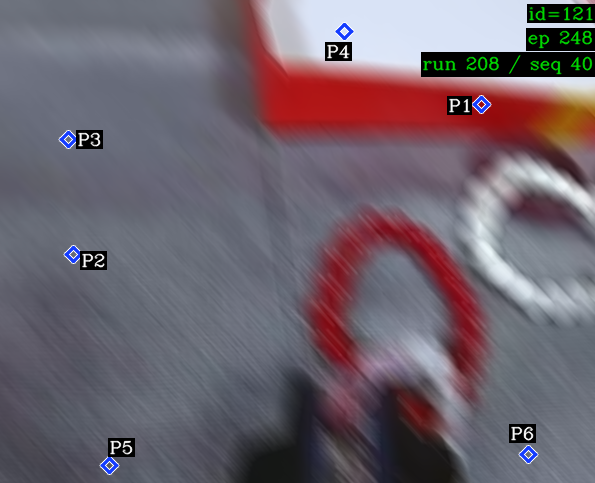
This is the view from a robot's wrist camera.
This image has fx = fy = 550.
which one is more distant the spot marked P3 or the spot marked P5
the spot marked P3

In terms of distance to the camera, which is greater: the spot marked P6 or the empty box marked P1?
the empty box marked P1

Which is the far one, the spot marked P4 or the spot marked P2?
the spot marked P4

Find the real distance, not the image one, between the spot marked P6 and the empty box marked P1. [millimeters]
148 mm

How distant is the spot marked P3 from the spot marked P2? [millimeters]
58 mm

